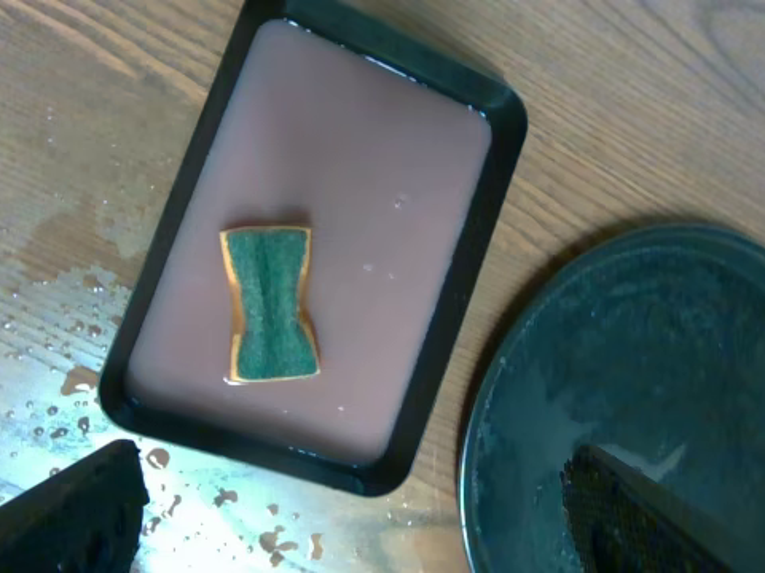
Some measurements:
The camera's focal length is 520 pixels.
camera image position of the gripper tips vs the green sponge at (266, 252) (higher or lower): lower
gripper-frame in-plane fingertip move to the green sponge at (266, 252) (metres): 0.051 to the left / 0.043 down
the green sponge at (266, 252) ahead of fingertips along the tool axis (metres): 0.212
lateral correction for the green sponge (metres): 0.051 to the left
